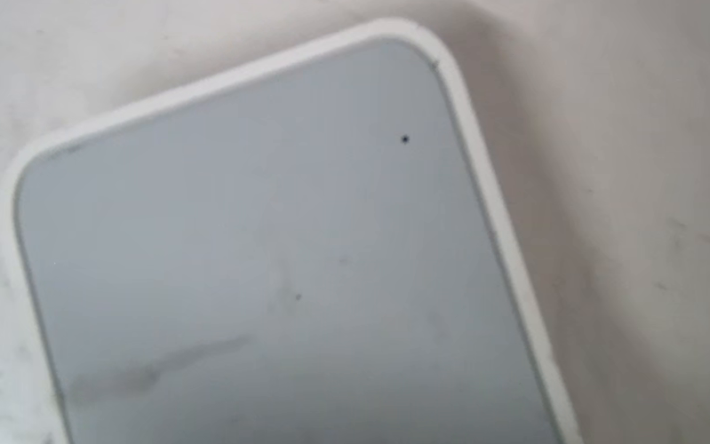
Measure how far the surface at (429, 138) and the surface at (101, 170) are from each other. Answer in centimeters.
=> Approximately 4.7 cm.
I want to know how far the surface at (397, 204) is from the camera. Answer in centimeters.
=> Approximately 8.4 cm.
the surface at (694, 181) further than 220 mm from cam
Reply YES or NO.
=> NO.
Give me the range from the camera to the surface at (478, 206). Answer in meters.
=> Approximately 0.083 m.
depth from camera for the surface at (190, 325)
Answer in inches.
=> Approximately 3.3 in.
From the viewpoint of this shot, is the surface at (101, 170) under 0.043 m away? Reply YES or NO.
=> NO.
